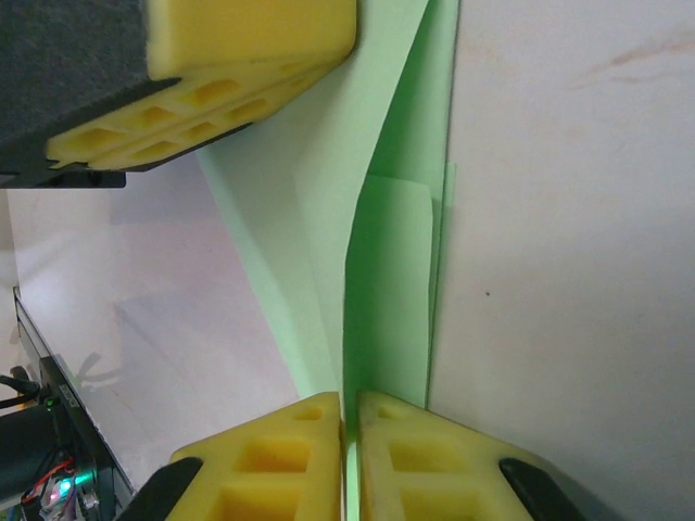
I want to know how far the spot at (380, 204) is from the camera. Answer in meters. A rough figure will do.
It's 0.09 m away.
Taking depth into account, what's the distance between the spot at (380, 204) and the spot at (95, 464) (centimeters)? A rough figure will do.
roughly 32 cm
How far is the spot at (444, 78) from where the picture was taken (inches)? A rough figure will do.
3 in from the camera.
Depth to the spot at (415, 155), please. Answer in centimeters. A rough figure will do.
It's about 8 cm away.
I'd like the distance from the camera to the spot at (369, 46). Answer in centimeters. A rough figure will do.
It's about 8 cm away.
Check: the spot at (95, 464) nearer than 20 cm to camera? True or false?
false
